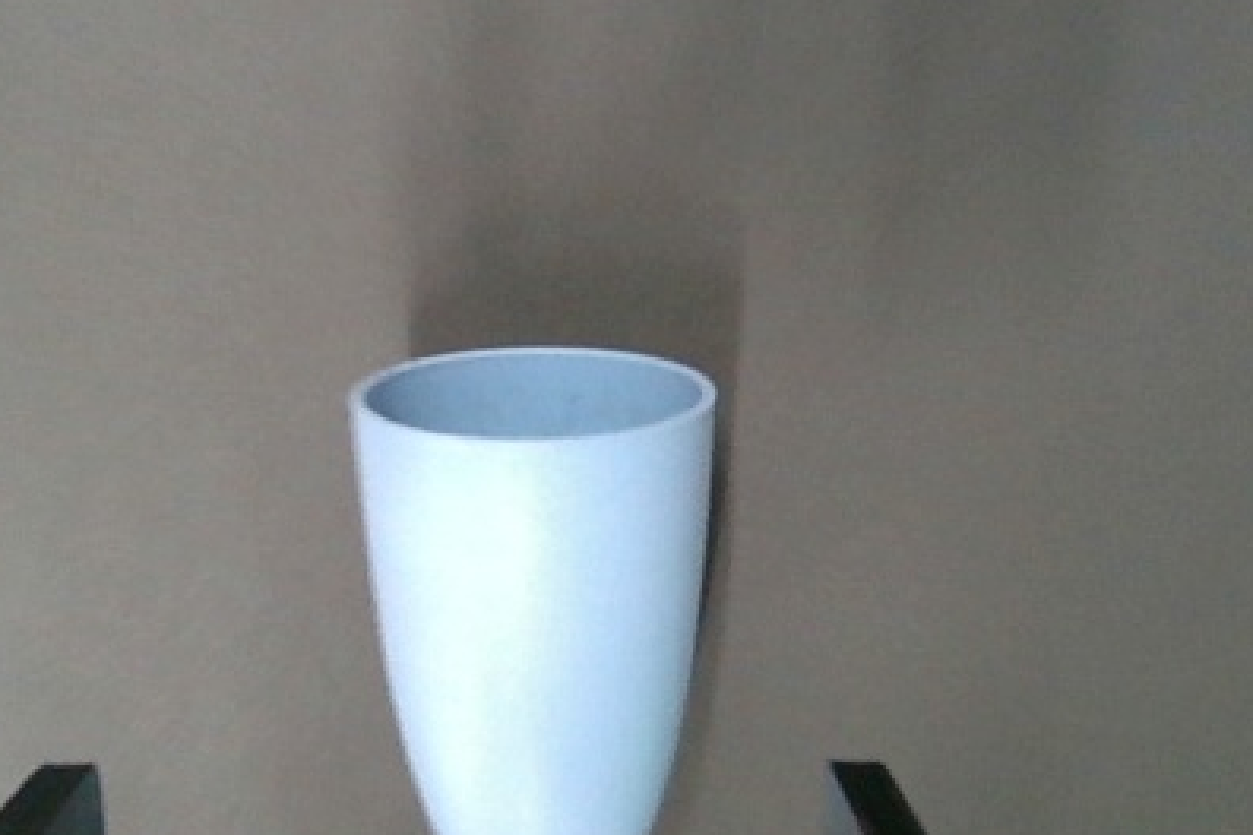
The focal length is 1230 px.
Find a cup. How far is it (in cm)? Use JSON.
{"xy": [529, 479], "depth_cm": 24.2}
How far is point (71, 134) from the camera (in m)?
0.288
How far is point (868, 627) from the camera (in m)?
0.317
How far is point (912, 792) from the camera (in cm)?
32.4
